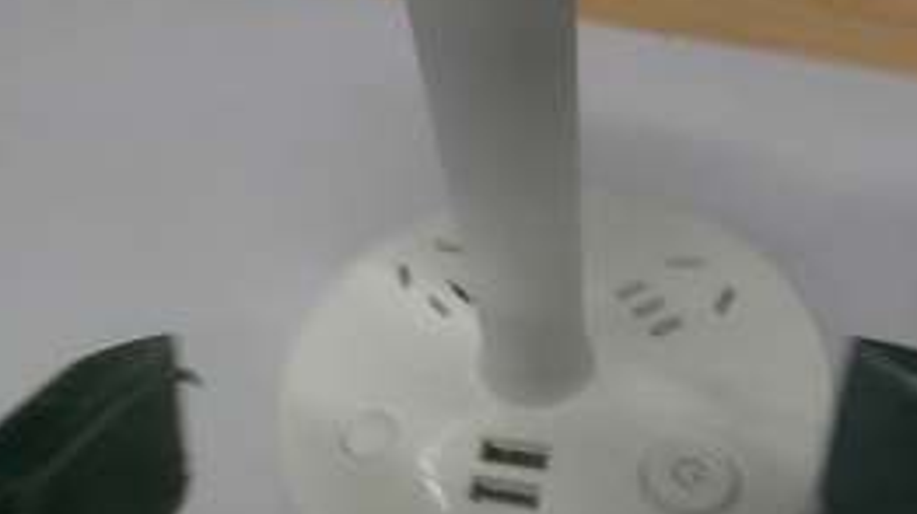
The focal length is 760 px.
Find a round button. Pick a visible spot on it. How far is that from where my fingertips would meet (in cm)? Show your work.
Where the fingertips would meet: at (486, 379), depth ≈ 11.2 cm
Round button: at (691, 480), depth ≈ 13.7 cm
Forward = object depth − fingertip depth = 13.7 − 11.2 = 2.5 cm
Right of the fingertips ≈ 3.9 cm
Down from the fingertips ≈ 2.0 cm
Straight-line distance = √(forward² + right² + down²) = √(2.5² + 3.9² + 2.0²) = 5.0 cm
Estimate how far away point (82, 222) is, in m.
0.277
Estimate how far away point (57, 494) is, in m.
0.063
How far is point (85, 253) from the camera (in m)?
0.264
